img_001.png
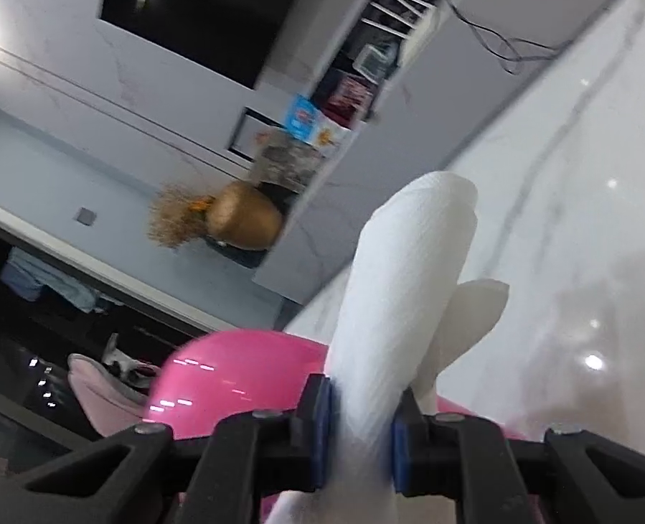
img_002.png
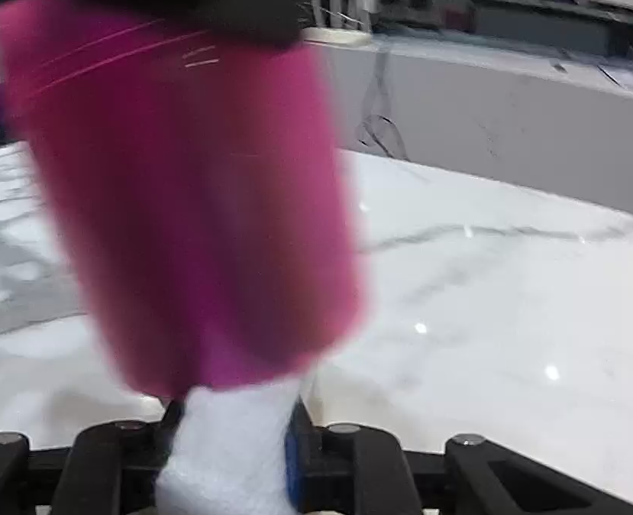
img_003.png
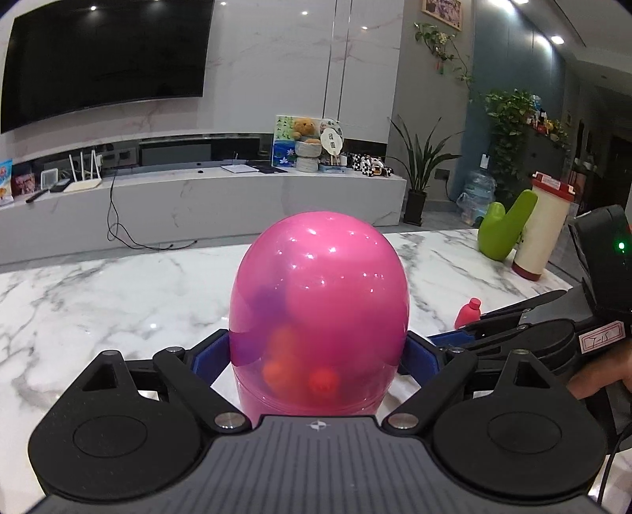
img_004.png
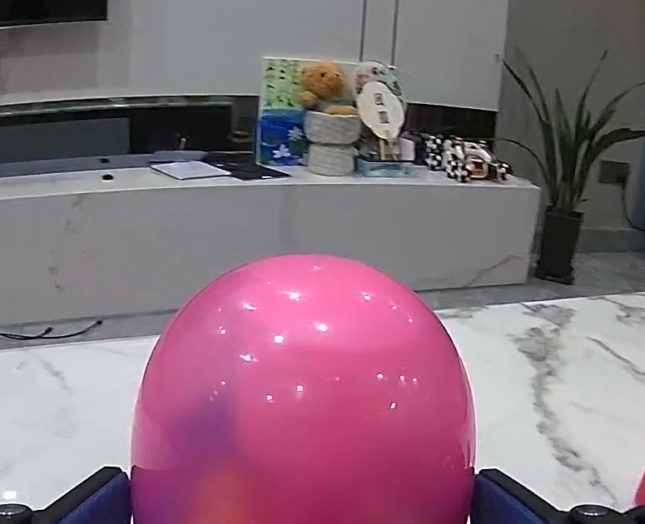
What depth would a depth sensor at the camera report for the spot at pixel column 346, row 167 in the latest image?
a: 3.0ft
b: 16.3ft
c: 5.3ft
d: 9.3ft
c
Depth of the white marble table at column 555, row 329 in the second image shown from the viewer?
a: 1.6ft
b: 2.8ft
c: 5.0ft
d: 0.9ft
d
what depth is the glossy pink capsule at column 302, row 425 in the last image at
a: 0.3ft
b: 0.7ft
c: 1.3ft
a
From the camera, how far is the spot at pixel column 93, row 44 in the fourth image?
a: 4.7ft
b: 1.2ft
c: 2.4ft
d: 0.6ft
a
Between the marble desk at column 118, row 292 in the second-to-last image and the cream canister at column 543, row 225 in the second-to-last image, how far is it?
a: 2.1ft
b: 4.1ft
a
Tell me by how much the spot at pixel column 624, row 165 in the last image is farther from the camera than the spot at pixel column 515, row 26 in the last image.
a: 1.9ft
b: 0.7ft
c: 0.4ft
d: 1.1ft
d
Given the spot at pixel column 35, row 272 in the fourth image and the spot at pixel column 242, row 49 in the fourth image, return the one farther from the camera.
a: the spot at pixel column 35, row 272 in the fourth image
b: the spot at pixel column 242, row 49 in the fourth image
b
